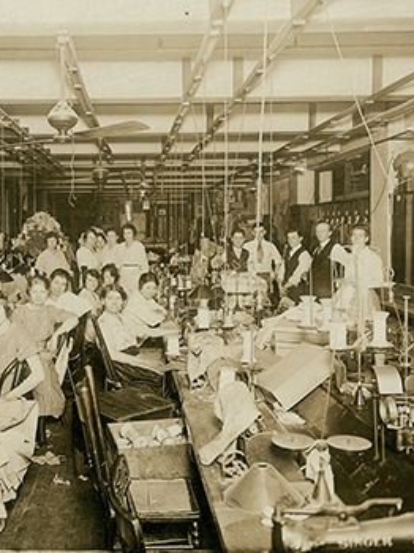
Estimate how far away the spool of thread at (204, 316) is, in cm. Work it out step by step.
Edge pixels: (203, 298), (203, 329)
Real size ≈ 27.0 cm
Apparent size = 329 - 298 = 31 px
Focal length ≈ 630 px
Distance from the camera = focal length × real size / apparent size = 630 × 27.0 / 31 = 548.7 cm
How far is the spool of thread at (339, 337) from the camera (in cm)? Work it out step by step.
Edge pixels: (338, 321), (338, 349)
Real size ≈ 16.0 cm
Apparent size = 349 - 321 = 28 px
Distance from the camera = focal length × real size / apparent size = 630 × 16.0 / 28 = 360.0 cm
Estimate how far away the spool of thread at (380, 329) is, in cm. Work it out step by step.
Edge pixels: (380, 310), (379, 347)
Real size ≈ 20.0 cm
Apparent size = √((380 - 379)² + (347 - 310)²) = 37 px
Distance from the camera = focal length × real size / apparent size = 630 × 20.0 / 37 = 340.5 cm
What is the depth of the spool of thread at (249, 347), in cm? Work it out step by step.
Edge pixels: (248, 329), (248, 364)
Real size ≈ 19.4 cm
Apparent size = 364 - 329 = 35 px
Distance from the camera = focal length × real size / apparent size = 630 × 19.4 / 35 = 349.2 cm
